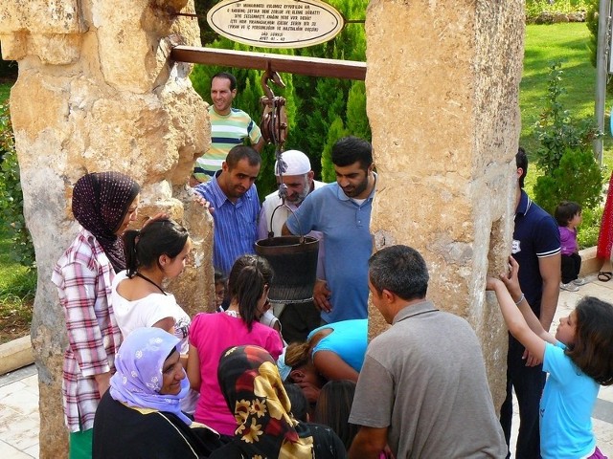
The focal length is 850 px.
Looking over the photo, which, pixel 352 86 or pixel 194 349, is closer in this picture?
pixel 194 349

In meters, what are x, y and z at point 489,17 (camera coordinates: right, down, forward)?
(0.67, -0.78, 3.11)

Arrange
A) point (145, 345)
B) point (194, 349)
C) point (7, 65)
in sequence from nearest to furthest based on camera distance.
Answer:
point (145, 345) < point (194, 349) < point (7, 65)

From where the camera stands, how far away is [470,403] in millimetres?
2859

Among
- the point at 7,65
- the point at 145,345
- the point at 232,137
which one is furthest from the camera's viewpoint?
the point at 7,65

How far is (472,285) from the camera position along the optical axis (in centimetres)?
328

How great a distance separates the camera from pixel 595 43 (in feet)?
45.1

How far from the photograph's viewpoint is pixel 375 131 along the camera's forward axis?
3340mm

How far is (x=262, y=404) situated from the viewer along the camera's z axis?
259 cm

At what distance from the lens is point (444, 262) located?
3.27 metres

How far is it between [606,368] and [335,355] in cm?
110

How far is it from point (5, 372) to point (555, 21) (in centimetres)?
1760

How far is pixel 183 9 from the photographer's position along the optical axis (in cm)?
412

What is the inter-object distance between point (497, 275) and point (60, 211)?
209cm

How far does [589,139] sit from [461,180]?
21.0 ft

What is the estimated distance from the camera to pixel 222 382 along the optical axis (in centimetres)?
271

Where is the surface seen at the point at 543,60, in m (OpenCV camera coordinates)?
(4.77, -3.40, 17.06)

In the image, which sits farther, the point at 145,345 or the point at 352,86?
the point at 352,86

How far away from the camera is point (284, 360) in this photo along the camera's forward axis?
3.80 meters

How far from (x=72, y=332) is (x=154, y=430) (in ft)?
2.86

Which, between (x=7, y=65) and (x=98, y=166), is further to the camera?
(x=7, y=65)

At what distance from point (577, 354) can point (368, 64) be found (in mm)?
1413

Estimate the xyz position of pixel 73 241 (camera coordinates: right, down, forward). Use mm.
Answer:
(-1082, 56, 3936)
